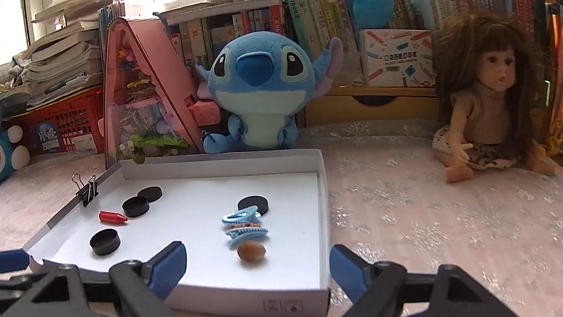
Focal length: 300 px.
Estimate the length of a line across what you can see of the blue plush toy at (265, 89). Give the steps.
Physical size ≈ 20.4 cm
Opposite edges: (198, 95), (331, 85)
Size in pixels = sqrt((331 - 198)^2 + (95 - 85)^2) = 133 px
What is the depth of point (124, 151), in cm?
45.0
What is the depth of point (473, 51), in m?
0.29
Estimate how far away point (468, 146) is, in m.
0.30
